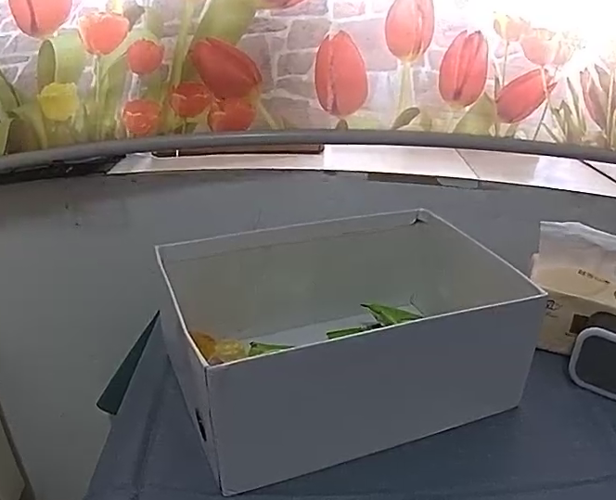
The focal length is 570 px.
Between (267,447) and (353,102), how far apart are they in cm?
42.1

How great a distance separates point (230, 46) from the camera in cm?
62.0

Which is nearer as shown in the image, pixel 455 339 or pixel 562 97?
pixel 455 339

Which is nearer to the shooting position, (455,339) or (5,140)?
(455,339)

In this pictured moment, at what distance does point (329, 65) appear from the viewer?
2.084 ft

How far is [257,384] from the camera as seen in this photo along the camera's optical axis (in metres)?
0.359

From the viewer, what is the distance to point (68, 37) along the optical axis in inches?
23.63

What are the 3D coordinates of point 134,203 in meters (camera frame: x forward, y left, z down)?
(0.726, 0.225, -0.067)

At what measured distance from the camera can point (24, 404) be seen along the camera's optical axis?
0.863m

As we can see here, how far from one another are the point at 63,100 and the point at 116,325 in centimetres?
33.5

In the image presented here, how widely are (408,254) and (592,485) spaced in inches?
12.40

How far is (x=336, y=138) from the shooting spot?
2.189 feet

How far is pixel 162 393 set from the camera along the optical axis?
19.84 inches

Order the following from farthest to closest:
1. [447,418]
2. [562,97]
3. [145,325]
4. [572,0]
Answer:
[145,325]
[562,97]
[572,0]
[447,418]

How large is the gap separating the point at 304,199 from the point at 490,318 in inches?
13.89

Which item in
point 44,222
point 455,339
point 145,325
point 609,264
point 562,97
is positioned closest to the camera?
point 455,339

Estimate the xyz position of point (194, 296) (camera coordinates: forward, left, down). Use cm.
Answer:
(54.1, 10.9, 4.2)

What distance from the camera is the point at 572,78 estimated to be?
0.647 metres

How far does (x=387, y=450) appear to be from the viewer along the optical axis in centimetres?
43.8

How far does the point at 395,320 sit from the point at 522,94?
33.6 cm

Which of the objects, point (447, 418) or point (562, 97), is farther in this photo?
point (562, 97)

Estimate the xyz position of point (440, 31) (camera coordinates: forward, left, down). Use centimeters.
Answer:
(62.0, -14.5, -26.1)

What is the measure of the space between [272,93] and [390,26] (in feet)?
0.504
